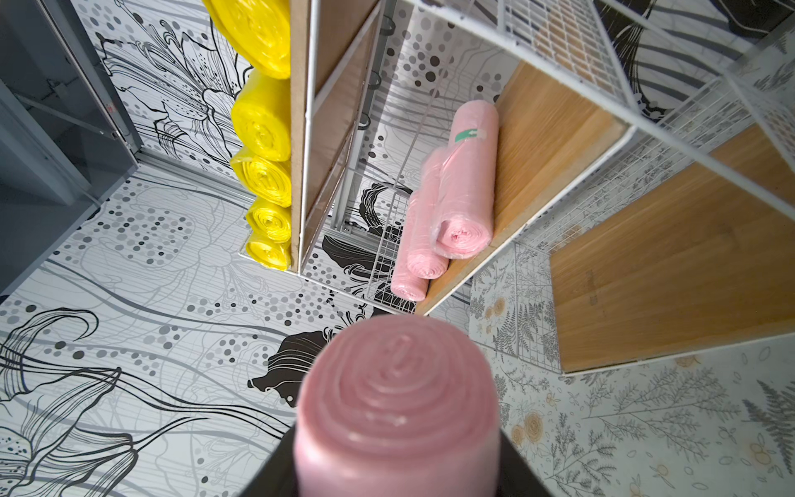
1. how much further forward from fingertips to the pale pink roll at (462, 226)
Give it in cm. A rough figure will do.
15
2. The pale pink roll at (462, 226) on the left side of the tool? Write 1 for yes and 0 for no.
0
